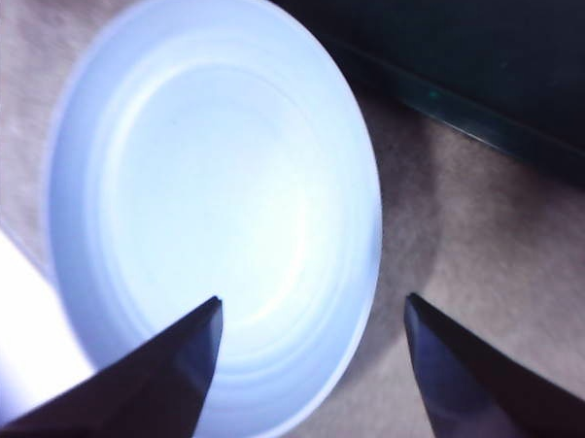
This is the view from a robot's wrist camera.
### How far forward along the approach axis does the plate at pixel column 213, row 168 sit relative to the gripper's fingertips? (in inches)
Roughly 4 inches.

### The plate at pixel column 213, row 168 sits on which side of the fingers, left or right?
Left.

